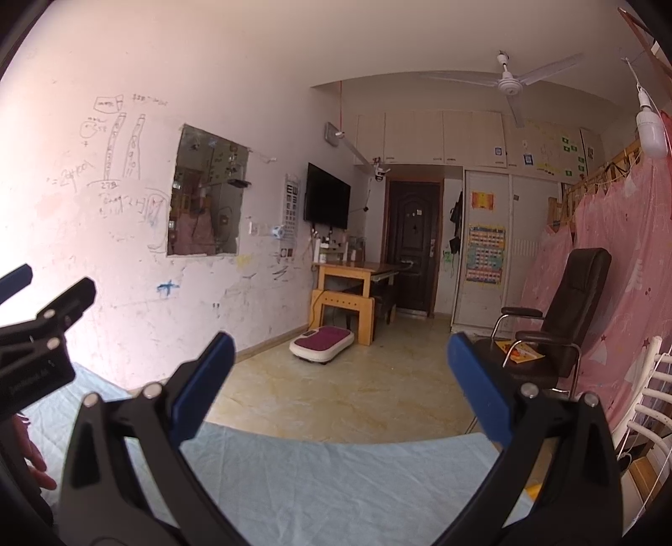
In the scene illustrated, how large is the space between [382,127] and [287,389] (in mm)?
3199

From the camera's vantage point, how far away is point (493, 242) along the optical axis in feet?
8.579

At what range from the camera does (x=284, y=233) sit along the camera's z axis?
83.34 inches

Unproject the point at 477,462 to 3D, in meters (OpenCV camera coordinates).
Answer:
(0.131, 0.189, 0.168)

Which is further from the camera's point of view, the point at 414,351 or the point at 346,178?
the point at 346,178

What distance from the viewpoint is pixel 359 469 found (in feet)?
0.574

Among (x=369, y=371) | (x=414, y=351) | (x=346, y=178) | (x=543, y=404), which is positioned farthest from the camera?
(x=346, y=178)

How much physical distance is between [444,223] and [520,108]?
202.5 centimetres

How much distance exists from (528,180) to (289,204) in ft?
8.904

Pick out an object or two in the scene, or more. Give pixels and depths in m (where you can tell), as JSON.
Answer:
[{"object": "tiled floor", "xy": [357, 387], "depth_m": 1.583}, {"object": "black armchair", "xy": [559, 328], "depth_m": 0.945}, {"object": "pink curtain", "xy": [622, 272]}, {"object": "wooden desk", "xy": [344, 301], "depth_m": 2.431}, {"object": "dark door", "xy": [414, 247], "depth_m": 3.505}]

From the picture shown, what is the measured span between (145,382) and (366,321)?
6.110 ft

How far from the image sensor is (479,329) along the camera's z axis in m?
2.698

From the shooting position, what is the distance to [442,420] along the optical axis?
1.191 m

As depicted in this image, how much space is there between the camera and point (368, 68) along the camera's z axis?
1.767m

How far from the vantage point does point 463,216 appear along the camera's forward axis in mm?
2752

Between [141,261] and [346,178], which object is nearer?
[141,261]

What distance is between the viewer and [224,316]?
1608mm

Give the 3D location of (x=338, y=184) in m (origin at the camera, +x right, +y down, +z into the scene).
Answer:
(-0.023, -0.896, 2.770)
